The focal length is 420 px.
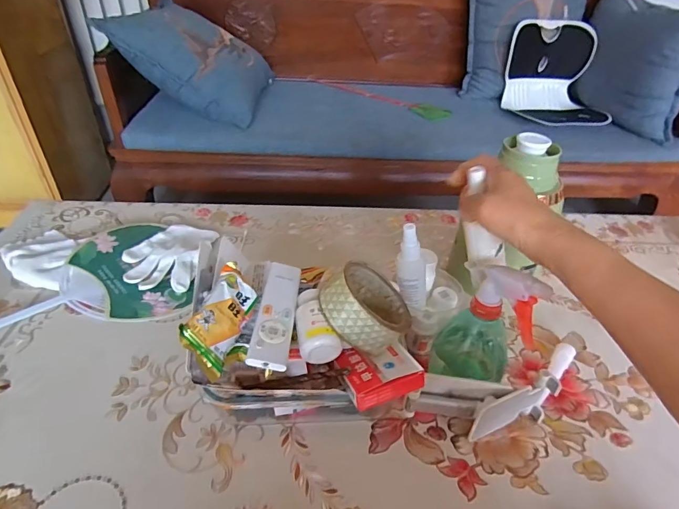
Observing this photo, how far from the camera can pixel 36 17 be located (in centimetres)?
146.0

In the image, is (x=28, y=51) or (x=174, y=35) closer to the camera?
(x=174, y=35)

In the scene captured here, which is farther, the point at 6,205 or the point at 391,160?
the point at 6,205

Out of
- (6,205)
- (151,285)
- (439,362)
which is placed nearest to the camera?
(439,362)

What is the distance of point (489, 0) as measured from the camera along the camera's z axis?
5.036 ft

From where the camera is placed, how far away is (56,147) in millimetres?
1507

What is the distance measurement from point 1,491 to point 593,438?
1.951 feet

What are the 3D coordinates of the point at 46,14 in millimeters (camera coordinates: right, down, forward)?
(-1041, -852, 1516)

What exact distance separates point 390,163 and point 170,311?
101.1cm

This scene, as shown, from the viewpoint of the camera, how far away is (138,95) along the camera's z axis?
163.2cm

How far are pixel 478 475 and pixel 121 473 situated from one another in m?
0.352

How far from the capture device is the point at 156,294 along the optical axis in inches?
23.57

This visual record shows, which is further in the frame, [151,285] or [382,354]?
[151,285]

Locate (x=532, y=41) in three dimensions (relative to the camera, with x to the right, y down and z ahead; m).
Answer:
(0.725, -0.797, 1.564)

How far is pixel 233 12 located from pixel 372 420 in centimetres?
169.9

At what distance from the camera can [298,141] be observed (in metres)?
1.401

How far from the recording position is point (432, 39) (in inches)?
68.53

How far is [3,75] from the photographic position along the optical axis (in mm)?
1270

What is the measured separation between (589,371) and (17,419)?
26.25 inches

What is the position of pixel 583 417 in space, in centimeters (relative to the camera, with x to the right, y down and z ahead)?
(28.1, 18.7, 46.9)

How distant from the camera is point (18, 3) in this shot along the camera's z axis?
1346 mm

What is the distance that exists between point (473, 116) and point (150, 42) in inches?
44.14

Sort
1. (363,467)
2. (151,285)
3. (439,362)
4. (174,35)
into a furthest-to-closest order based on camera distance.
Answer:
(174,35)
(151,285)
(439,362)
(363,467)
